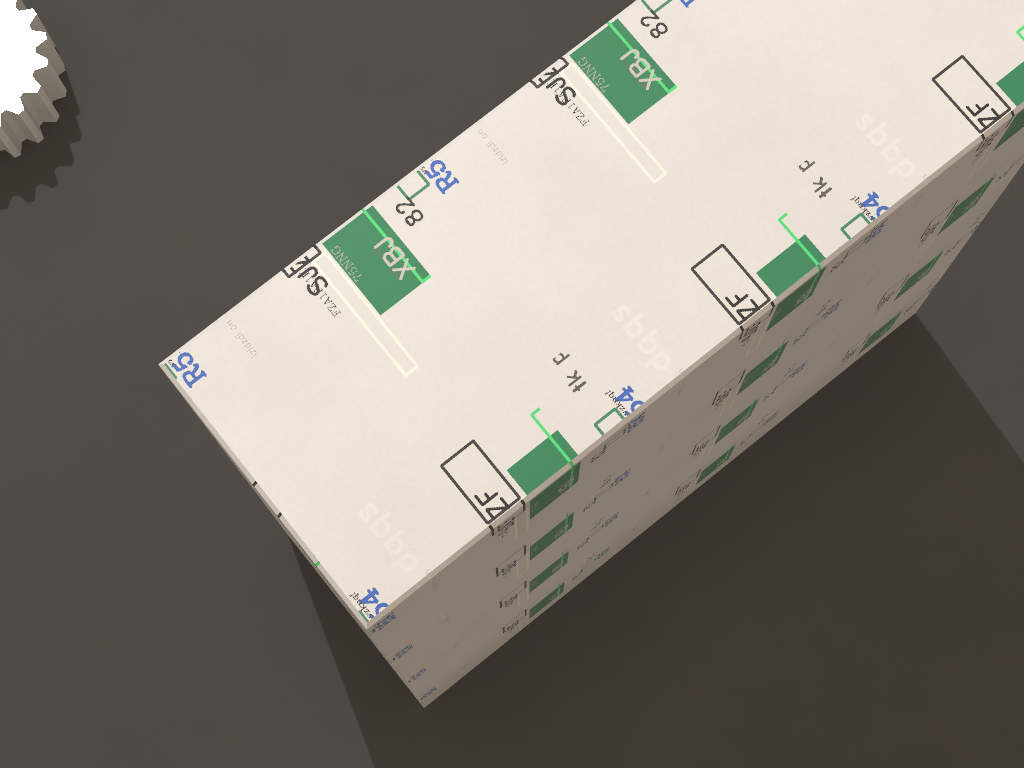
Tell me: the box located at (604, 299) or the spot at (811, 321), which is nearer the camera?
the box located at (604, 299)
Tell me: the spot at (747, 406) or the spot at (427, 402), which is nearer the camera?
the spot at (427, 402)
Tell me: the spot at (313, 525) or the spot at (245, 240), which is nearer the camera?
the spot at (313, 525)
